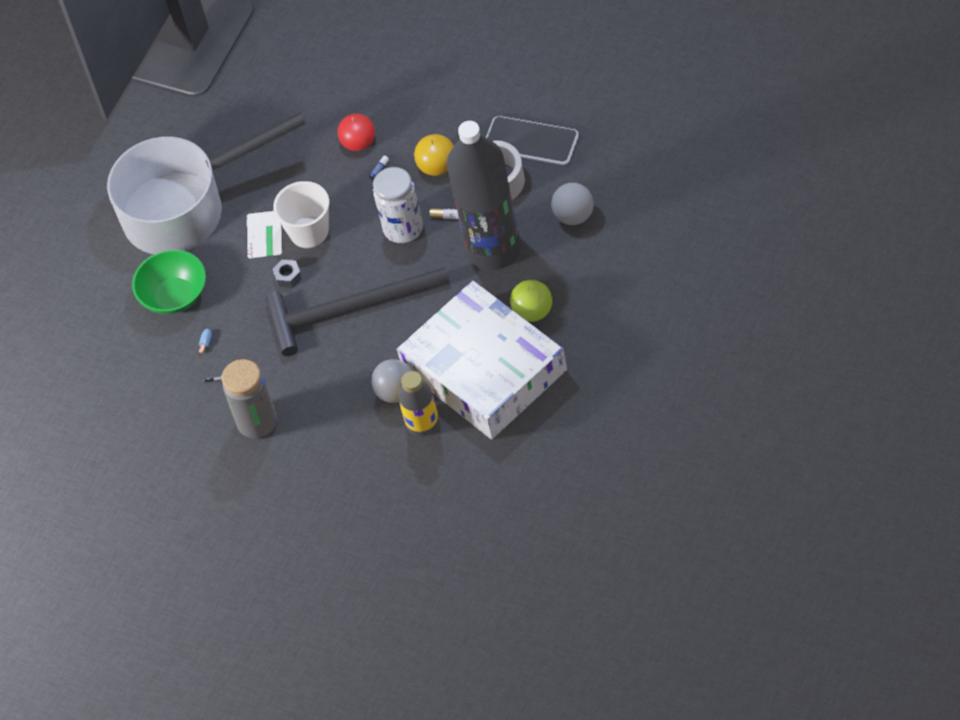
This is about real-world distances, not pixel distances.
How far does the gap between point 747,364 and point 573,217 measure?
0.378 metres

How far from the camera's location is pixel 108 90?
4.948 m

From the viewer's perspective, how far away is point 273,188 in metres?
4.978

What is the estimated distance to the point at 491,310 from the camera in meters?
4.721

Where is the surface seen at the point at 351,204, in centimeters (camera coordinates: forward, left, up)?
(494.1, 20.8, 25.2)

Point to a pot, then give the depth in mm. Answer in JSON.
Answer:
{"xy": [176, 188], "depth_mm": 4998}

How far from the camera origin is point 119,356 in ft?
15.859

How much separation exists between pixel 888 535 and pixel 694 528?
0.938ft

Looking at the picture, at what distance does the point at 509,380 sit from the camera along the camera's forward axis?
15.244 ft

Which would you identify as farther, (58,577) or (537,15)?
(537,15)

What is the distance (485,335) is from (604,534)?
377mm

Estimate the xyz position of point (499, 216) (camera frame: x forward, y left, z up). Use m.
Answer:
(4.727, -0.030, 0.222)

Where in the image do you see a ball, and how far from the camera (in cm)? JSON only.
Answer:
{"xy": [572, 203], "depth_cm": 481.2}

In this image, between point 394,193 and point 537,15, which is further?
point 537,15

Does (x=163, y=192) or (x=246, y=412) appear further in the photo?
(x=163, y=192)

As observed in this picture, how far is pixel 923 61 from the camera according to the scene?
4.955 m

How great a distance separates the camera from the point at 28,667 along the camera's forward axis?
4545 millimetres

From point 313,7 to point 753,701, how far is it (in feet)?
4.971

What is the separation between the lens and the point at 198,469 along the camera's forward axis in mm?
4699
